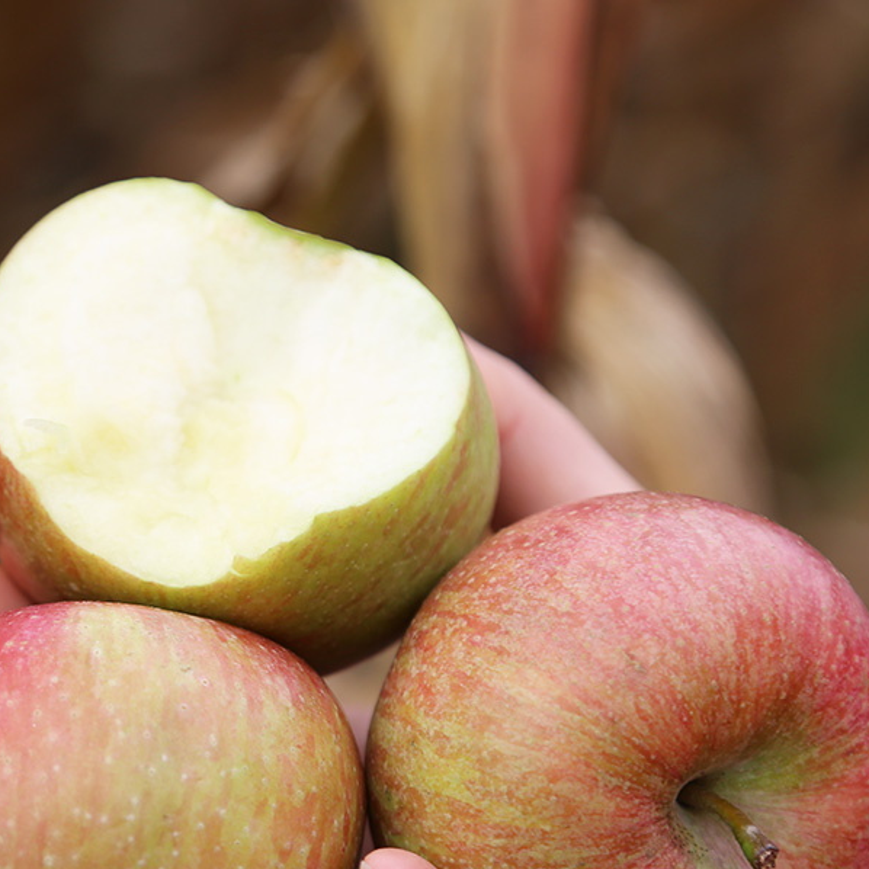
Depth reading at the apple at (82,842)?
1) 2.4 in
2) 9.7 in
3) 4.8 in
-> 2
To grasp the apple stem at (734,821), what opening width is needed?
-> 0.1 in
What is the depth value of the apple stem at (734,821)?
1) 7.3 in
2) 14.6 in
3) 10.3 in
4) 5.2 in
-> 3
